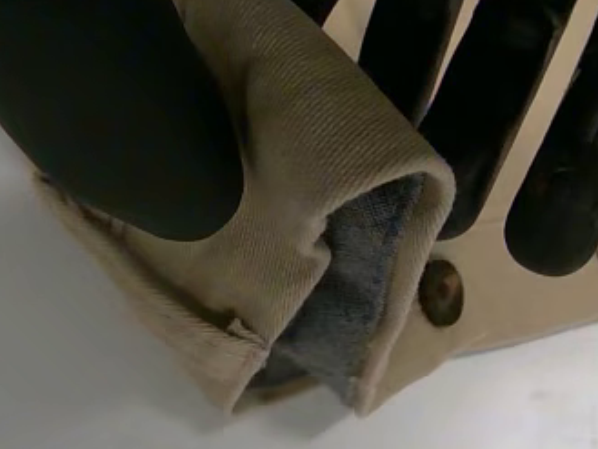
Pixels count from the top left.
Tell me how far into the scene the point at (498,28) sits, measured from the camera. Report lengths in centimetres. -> about 12.8cm
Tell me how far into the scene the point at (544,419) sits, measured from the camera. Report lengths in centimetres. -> about 22.3cm
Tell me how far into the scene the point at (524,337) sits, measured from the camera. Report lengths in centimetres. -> about 22.6cm
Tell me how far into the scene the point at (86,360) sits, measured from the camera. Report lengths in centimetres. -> about 16.6cm
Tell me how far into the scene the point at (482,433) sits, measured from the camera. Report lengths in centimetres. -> about 21.0cm
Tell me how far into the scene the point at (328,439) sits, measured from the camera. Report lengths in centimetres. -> about 18.7cm
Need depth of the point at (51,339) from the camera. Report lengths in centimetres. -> about 16.4cm
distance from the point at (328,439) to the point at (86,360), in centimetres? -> about 6.5cm
